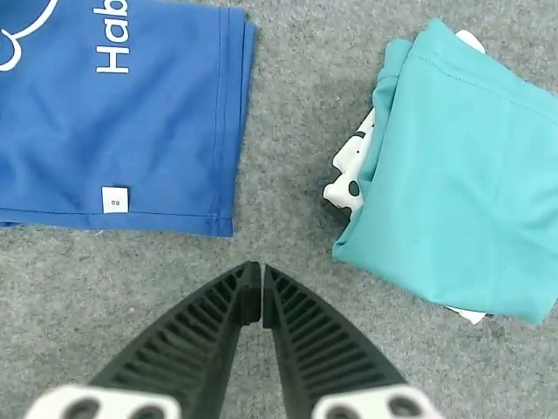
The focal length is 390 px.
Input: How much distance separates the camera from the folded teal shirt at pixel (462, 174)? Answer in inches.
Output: roughly 9.9 in
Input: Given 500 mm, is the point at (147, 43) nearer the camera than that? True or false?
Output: true
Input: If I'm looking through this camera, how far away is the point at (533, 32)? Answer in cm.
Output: roughly 34.5 cm
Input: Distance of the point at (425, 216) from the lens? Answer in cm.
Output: roughly 24.6 cm
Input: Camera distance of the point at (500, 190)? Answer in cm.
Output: roughly 25.6 cm
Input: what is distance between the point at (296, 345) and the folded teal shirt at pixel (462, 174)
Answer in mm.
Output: roughly 198 mm
